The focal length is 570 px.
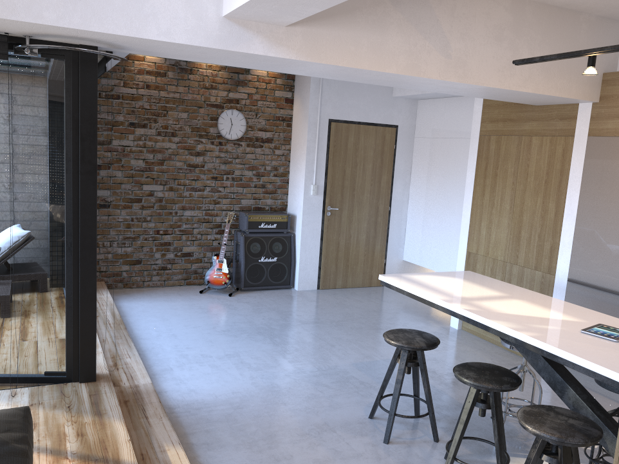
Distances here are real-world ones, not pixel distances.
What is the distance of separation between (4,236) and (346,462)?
2419 mm

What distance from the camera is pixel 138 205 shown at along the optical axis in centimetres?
657

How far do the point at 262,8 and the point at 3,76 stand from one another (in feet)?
5.25

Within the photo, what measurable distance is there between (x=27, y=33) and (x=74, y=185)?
0.86 metres

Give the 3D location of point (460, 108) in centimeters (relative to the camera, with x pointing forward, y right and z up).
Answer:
(669, 176, 144)

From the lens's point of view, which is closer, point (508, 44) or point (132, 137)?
point (508, 44)

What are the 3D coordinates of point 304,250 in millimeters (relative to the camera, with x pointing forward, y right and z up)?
(7062, -68, -224)

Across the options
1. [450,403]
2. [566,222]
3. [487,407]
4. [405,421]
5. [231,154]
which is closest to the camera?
[487,407]

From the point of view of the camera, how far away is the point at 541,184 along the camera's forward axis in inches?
195

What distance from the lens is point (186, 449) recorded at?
3259 millimetres

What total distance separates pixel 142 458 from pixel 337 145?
4.80 metres

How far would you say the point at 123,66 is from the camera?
20.6ft

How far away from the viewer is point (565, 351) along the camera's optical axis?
2605 mm

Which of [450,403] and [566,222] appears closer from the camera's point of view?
[450,403]

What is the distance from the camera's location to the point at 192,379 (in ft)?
13.9

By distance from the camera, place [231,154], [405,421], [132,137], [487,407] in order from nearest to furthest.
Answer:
[487,407] → [405,421] → [132,137] → [231,154]

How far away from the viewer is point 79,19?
2813 millimetres

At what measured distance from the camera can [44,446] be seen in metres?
2.82

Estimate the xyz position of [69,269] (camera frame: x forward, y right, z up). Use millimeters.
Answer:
(3490, -1471, -233)

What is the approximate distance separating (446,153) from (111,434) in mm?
5184

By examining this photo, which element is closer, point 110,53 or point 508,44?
point 110,53

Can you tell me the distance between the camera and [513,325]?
2.97 m

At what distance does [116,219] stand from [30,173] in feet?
10.4
